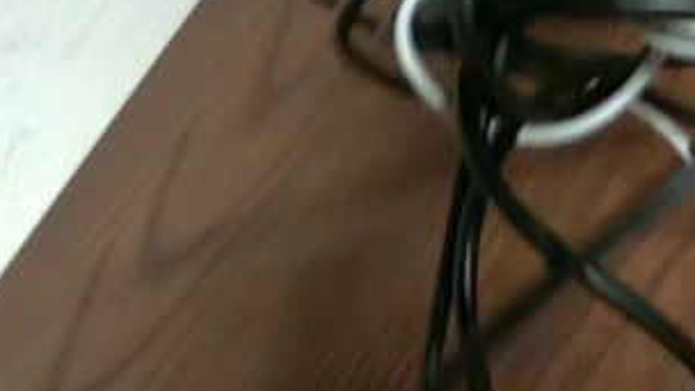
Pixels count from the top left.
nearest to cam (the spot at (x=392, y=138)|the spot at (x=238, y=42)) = spot at (x=392, y=138)
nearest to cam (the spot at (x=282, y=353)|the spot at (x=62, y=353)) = spot at (x=282, y=353)
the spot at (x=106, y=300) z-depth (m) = 0.40
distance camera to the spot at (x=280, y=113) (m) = 0.41
